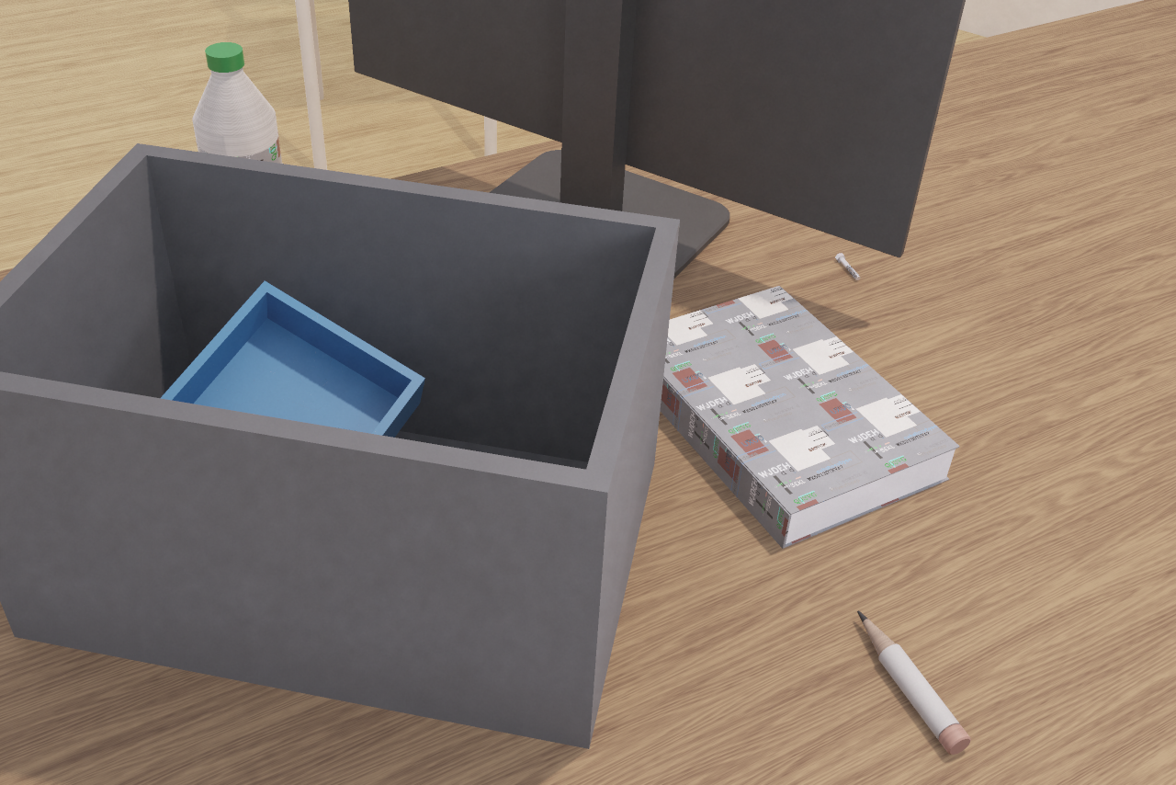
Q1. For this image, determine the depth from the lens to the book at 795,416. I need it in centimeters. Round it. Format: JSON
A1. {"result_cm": 95}

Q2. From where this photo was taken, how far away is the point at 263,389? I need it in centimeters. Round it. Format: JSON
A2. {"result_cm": 85}

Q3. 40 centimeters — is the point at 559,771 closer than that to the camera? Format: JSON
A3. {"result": false}

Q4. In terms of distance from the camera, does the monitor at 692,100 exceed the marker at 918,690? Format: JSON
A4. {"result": true}

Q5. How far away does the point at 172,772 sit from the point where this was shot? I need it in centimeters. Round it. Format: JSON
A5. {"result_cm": 73}

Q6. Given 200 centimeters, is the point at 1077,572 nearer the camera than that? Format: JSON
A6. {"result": true}

